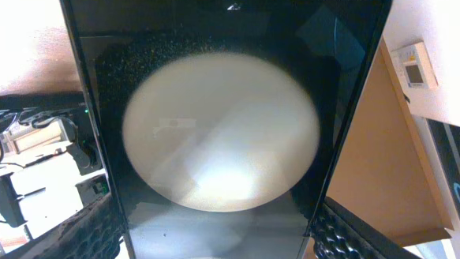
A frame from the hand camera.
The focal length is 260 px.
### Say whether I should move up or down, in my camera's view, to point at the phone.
Up

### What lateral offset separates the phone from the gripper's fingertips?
0.1 centimetres to the right

